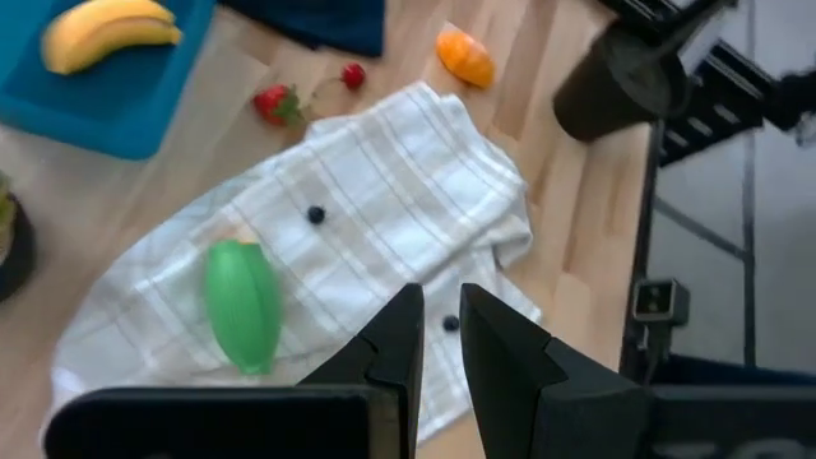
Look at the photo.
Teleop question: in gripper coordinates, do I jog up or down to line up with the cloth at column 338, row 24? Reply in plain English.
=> In the end effector's frame, pointing straight at the cloth at column 338, row 24 requires the gripper to move up.
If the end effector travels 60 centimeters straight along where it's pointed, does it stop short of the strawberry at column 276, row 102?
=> No
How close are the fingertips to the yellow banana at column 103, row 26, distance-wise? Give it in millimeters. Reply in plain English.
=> The Euclidean distance from the gripper fingertips to the yellow banana at column 103, row 26 is 347 millimeters.
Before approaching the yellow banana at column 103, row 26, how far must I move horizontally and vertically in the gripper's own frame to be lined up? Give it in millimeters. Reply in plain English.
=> The alignment correction needed for the yellow banana at column 103, row 26 in the gripper's own frame is 236 millimeters left and 96 millimeters up.
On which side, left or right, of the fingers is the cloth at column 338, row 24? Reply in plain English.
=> With the gripper as reference, the cloth at column 338, row 24 sits to the left.
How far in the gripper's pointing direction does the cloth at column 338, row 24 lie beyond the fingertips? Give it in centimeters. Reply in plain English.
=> Depth-wise, along the approach, the cloth at column 338, row 24 lies in front of the fingers by 35.9 centimeters.
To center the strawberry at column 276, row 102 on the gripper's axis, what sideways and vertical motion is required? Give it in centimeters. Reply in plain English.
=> To center the strawberry at column 276, row 102 on the tool axis, the gripper moves 12.4 centimeters left and 4.0 centimeters up.
